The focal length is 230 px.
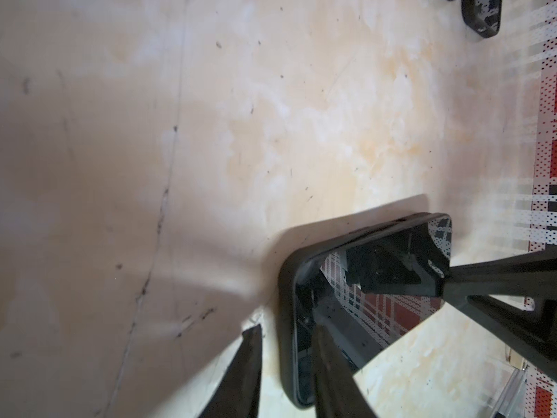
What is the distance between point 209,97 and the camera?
0.09 m

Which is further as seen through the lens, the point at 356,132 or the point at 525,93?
the point at 525,93

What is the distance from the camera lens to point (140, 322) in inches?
3.22

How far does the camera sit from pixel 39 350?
69 millimetres

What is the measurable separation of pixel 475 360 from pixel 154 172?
0.40 metres

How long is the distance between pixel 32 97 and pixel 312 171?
0.10m

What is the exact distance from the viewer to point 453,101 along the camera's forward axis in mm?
202

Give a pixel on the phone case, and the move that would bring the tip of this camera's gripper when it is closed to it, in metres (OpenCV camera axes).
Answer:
[286,286], offset (0.001, -0.018, 0.010)

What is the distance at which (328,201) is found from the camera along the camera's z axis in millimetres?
125

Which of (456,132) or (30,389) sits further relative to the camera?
(456,132)

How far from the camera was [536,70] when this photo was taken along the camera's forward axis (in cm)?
38.3

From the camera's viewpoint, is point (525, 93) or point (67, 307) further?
point (525, 93)

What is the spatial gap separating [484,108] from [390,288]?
0.24 metres

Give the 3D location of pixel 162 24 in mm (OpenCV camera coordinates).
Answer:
(-38, -56, 78)

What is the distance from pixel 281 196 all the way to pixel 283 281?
0.118 ft

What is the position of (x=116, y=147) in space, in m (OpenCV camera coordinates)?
(-0.050, -0.018, 0.074)

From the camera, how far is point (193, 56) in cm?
8.4

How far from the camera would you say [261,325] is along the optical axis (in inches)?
4.29
